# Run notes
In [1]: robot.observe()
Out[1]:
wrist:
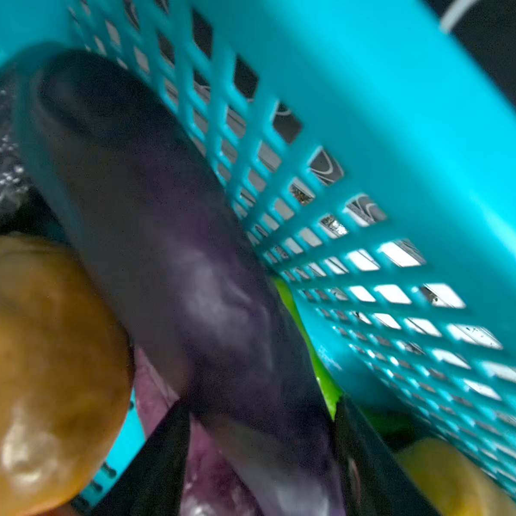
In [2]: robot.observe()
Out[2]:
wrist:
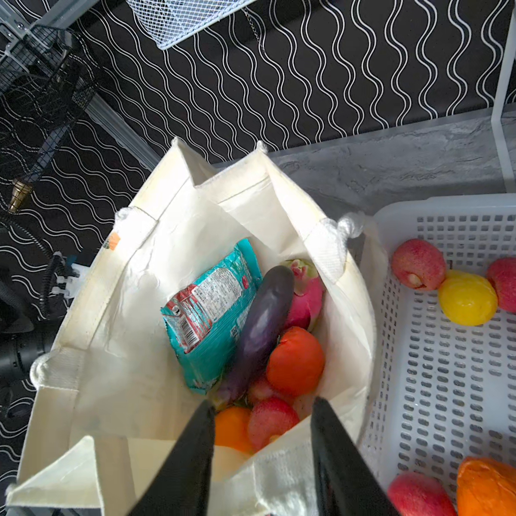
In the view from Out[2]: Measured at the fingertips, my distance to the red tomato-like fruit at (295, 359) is twenty-four centimetres.
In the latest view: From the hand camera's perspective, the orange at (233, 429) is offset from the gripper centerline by twenty-four centimetres down.
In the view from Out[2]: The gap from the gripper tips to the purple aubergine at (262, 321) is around twenty-five centimetres.
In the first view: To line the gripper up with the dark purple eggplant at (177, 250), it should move two centimetres left and six centimetres up.
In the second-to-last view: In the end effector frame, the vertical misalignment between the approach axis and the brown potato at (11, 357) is three centimetres up.
